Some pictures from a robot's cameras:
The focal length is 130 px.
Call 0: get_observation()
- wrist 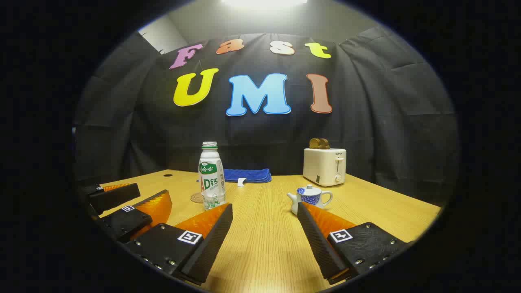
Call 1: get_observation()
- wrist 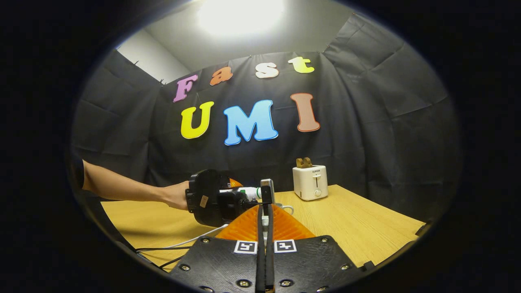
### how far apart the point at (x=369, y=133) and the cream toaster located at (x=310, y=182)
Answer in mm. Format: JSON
{"answer_mm": 561}

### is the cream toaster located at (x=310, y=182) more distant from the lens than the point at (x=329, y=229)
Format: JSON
{"answer": true}

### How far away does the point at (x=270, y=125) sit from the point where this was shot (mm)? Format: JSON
{"answer_mm": 805}

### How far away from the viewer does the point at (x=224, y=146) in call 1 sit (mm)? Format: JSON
{"answer_mm": 828}

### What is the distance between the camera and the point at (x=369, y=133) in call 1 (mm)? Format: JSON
{"answer_mm": 597}

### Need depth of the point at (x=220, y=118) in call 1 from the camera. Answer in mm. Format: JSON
{"answer_mm": 862}

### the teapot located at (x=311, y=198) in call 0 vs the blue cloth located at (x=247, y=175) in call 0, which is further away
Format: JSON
{"answer": "blue cloth"}

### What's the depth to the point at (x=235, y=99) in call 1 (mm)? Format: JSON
{"answer_mm": 884}

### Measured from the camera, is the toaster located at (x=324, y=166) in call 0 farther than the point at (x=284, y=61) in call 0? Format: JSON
{"answer": false}

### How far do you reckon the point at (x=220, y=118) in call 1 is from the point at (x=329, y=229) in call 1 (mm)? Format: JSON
{"answer_mm": 918}

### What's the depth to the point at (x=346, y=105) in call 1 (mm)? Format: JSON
{"answer_mm": 706}

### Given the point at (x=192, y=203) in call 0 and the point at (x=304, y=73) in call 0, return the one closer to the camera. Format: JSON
{"answer": "point at (x=192, y=203) in call 0"}

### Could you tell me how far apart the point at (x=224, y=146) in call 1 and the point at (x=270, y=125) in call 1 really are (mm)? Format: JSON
{"answer_mm": 338}

